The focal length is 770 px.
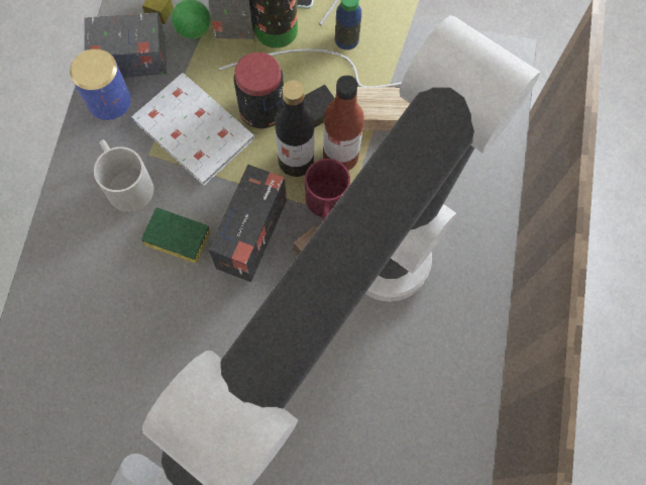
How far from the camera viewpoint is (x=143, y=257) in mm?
1223

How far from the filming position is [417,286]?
118.0 centimetres

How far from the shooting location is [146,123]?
4.201 feet

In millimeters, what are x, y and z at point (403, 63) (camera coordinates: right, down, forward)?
(141, -314, 1344)

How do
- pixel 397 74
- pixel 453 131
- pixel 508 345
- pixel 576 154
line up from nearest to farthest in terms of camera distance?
pixel 453 131, pixel 576 154, pixel 397 74, pixel 508 345

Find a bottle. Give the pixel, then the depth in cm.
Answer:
(347, 24), 127.8 cm

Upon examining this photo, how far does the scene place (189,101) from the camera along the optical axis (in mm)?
1295

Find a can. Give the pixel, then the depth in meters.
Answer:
(100,84), 1.198 meters

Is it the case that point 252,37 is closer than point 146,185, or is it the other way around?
point 146,185

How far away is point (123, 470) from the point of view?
820 mm

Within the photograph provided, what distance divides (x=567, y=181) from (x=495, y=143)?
14.5 cm

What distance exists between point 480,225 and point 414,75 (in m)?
0.513

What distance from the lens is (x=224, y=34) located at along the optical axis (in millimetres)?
1341

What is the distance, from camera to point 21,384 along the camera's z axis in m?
1.156

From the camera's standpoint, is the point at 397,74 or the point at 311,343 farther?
the point at 397,74

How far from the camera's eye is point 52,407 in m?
1.146

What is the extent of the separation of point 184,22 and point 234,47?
99mm

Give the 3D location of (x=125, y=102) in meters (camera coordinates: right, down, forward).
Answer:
(-0.330, -0.234, 1.282)

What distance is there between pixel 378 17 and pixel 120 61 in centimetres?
45.7
